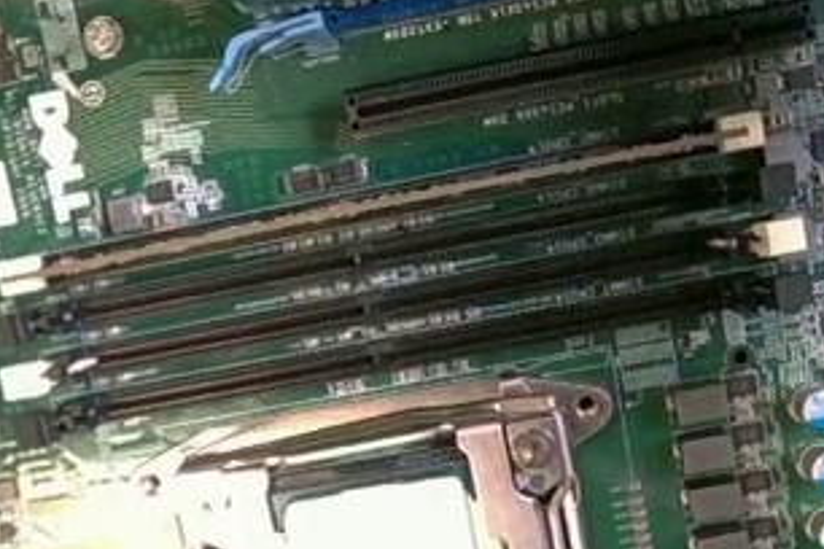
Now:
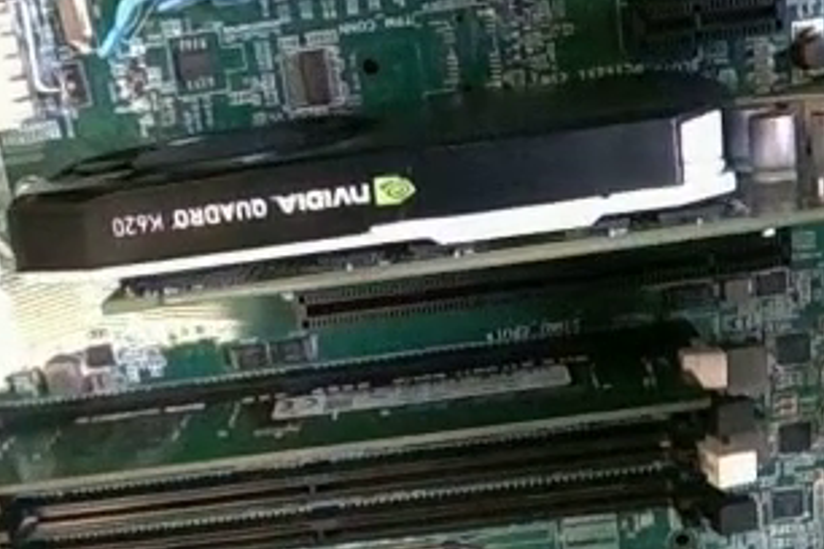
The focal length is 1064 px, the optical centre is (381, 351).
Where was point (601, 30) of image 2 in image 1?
out of view
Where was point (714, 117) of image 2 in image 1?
out of view
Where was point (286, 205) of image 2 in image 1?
out of view
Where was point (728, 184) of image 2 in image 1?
out of view
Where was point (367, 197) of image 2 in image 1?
out of view
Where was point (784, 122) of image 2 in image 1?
out of view
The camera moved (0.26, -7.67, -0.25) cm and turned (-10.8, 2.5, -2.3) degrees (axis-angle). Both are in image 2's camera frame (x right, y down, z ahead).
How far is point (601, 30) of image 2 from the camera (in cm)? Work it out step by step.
Match in image 1: out of view, so can't triangulate
Depth by eye ≈ 18.7 cm
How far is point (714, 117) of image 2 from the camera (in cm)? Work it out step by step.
Match in image 1: out of view, so can't triangulate
Depth by eye ≈ 12.6 cm
